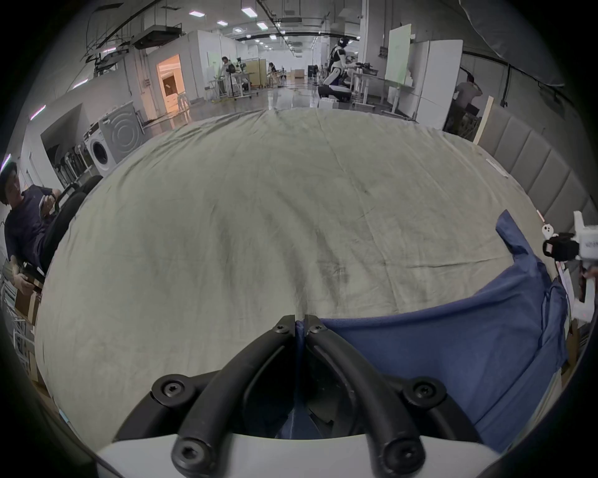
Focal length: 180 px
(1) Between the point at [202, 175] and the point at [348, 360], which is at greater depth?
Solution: point at [202, 175]
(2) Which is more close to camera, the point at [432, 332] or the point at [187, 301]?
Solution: point at [432, 332]
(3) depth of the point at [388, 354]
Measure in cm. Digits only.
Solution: 11.3
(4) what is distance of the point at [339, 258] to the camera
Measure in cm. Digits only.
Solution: 18.6
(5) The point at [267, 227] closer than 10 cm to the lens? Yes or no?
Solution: no
